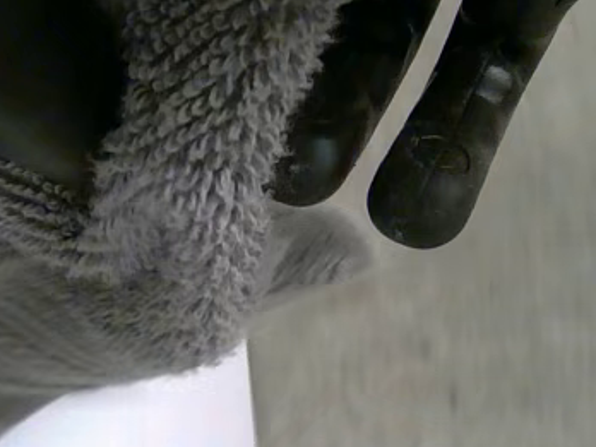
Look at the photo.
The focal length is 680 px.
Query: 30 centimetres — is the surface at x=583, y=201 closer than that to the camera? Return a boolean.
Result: false
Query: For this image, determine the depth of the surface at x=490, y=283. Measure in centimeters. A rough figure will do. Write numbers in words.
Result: fifty-five centimetres
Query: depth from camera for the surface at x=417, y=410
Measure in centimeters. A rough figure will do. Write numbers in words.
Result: fifty-four centimetres
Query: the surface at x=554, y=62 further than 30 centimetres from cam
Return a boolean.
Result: true
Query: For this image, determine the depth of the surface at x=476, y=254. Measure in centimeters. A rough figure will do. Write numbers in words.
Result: fifty-six centimetres
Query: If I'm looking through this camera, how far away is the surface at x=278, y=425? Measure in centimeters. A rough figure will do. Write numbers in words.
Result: fifty-seven centimetres
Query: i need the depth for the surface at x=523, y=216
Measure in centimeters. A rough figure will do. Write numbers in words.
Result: fifty-six centimetres
